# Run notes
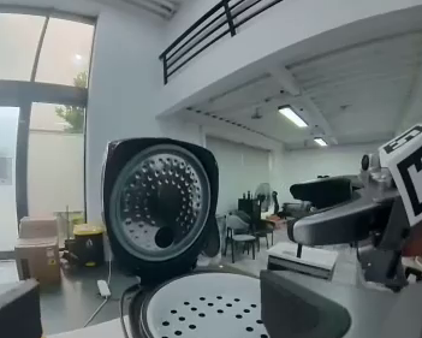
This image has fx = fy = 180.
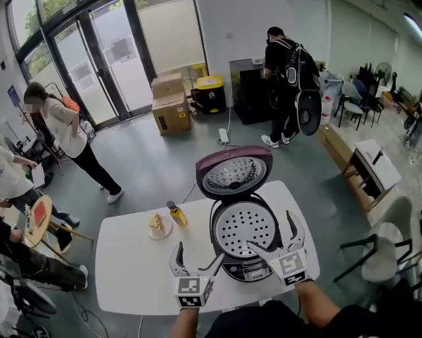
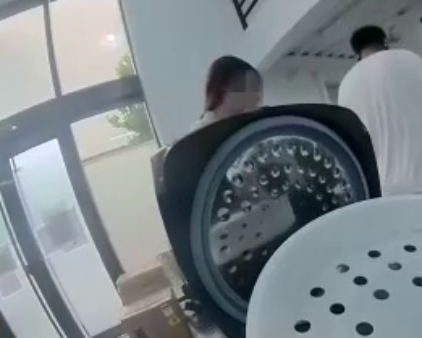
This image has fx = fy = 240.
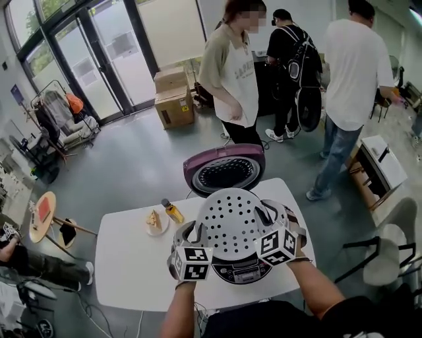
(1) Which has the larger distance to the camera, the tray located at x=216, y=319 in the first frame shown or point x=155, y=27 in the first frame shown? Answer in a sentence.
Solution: Point x=155, y=27 in the first frame shown is the farther one.
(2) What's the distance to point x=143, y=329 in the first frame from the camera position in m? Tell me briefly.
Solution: 0.17 m from the camera.
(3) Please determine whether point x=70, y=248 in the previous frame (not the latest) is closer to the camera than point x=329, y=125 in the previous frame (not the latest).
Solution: no
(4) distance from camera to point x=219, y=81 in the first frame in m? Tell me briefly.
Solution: 2.16 m.
